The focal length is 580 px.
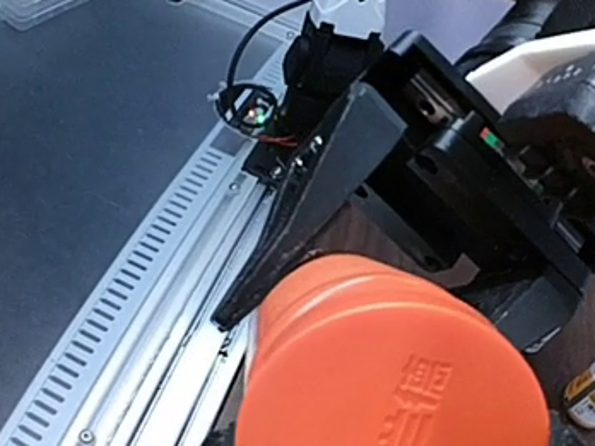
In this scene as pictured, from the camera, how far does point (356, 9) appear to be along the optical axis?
1.603 ft

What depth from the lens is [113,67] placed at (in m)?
0.62

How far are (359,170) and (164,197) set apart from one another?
0.39 meters

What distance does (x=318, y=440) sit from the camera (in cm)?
8.8

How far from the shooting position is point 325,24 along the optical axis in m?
0.49

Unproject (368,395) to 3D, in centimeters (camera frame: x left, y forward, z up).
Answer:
(-1.0, 8.7, -2.7)

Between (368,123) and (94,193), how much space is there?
40.4 centimetres

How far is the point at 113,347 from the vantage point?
41.8cm

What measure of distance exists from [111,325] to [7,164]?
192 millimetres

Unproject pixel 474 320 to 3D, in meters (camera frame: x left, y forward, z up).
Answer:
(-0.027, 0.086, -0.015)

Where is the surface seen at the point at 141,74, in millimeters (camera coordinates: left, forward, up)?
(180, 628, 163)

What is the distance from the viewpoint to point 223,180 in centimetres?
55.8

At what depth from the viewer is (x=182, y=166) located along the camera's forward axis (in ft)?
1.82

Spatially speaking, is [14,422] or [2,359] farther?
[2,359]

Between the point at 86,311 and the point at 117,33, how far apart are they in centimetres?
38.3

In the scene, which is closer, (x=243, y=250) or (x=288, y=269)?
(x=288, y=269)

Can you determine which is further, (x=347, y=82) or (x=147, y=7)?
(x=147, y=7)

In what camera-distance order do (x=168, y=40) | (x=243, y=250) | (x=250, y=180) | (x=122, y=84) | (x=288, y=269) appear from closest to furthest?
1. (x=288, y=269)
2. (x=243, y=250)
3. (x=250, y=180)
4. (x=122, y=84)
5. (x=168, y=40)

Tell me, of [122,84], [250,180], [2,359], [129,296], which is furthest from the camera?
[122,84]

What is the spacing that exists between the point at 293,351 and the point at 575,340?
535 mm

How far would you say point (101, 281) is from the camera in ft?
1.49

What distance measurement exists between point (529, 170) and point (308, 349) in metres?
0.10

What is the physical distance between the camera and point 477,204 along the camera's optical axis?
166mm
